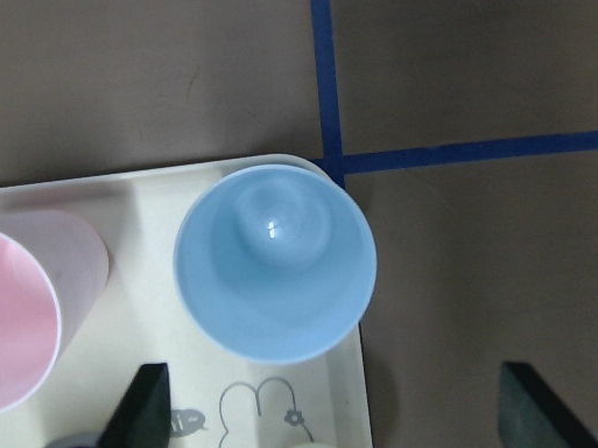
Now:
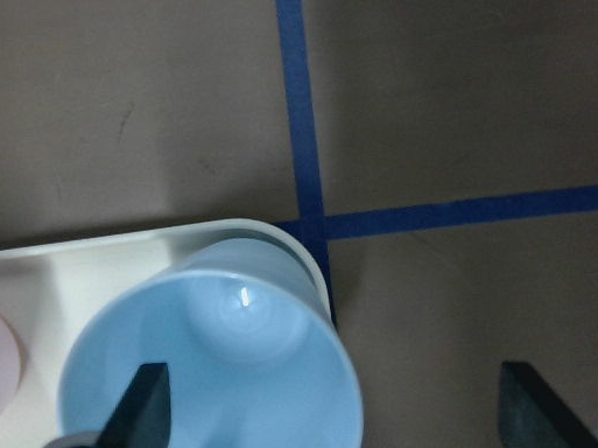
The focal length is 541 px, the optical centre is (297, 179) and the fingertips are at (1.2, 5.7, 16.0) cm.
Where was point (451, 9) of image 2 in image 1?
[440, 0]
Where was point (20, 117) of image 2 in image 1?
[112, 76]
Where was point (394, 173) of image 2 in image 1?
[395, 123]
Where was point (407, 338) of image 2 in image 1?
[404, 251]
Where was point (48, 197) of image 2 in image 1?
[132, 137]
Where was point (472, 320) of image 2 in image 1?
[454, 237]
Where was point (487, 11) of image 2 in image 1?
[467, 1]
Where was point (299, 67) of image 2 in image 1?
[325, 41]
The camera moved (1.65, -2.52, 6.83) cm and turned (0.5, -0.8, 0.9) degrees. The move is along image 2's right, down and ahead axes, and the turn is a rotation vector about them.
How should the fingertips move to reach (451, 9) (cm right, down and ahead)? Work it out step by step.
Same point in image 1: (440, 0)
Lens distortion: small
Without the rotation = (440, 0) rotated by (-0.5, 0.8, -0.9) degrees = (445, 2)
Disparity in y = 2 - 9 = -7 px, too small to triangulate
Estimated depth: about 20.6 cm
Right of the camera = (x - centre x) * depth / focal length = (451 - 297) * 20.6 / 541 = 5.9 cm
Down from the camera = (y - centre y) * depth / focal length = (9 - 179) * 20.6 / 541 = -6.5 cm
From the fingertips = (right, down, depth) - fingertips = (5.9, -6.5, 20.6) - (1.2, 5.7, 16.0) = (4.7, -12.2, 4.6) cm
Between the fingers? no
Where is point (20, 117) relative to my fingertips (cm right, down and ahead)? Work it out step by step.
Same point in image 1: (112, 76)
Lens distortion: small
Without the rotation = (112, 76) rotated by (-0.5, 0.8, -0.9) degrees = (119, 84)
Disparity in x = 119 - 20 = 99 px
Pixels from centre = 119 - 297 = -178 px
Depth = (focal length * move right - pixels from centre * move ahead) / disparity = (541 * 1.65 - (-178) * 6.83) / 99 = (892.65 - (-1215.74)) / 99 = 2108.39 / 99 = 21.3 cm
Right of the camera = (x - centre x) * depth / focal length = (20 - 297) * 21.3 / 541 = -10.9 cm
Down from the camera = (y - centre y) * depth / focal length = (117 - 179) * 21.3 / 541 = -2.4 cm
From the fingertips = (right, down, depth) - fingertips = (-10.9, -2.4, 21.3) - (1.2, 5.7, 16.0) = (-12.1, -8.1, 5.3) cm
Between the fingers? no
